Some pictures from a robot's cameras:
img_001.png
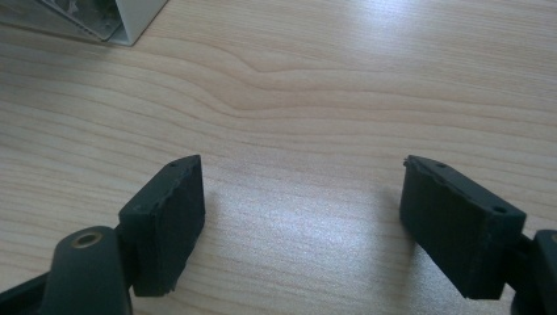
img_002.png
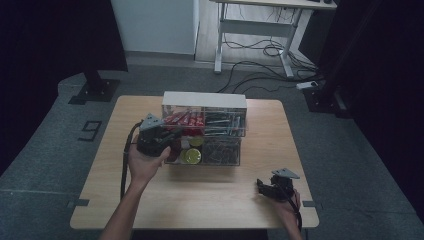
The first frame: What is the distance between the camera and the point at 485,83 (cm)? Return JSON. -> {"result_cm": 14.1}
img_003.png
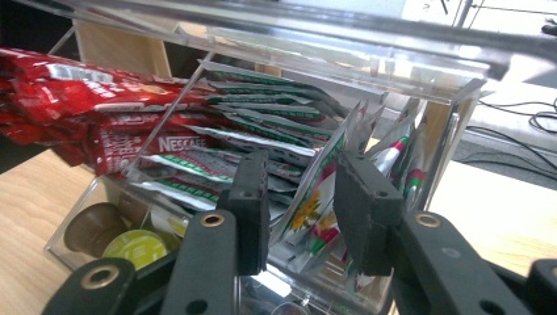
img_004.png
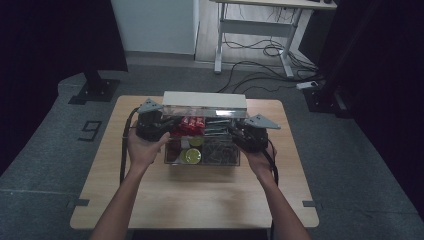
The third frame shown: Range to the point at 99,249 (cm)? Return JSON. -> {"result_cm": 25.8}
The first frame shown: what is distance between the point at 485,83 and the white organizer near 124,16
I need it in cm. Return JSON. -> {"result_cm": 18.2}
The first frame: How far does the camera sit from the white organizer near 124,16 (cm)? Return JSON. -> {"result_cm": 14.1}
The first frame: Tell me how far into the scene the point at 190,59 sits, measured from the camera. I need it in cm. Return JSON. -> {"result_cm": 14.8}
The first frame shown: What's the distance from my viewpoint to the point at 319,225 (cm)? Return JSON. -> {"result_cm": 10.8}
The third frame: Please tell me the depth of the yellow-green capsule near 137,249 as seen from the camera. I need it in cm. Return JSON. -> {"result_cm": 23.0}
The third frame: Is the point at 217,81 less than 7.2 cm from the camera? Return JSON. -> {"result": false}
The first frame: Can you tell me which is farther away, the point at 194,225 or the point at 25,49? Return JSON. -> {"result": "point at 25,49"}
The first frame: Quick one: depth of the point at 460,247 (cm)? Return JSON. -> {"result_cm": 6.8}
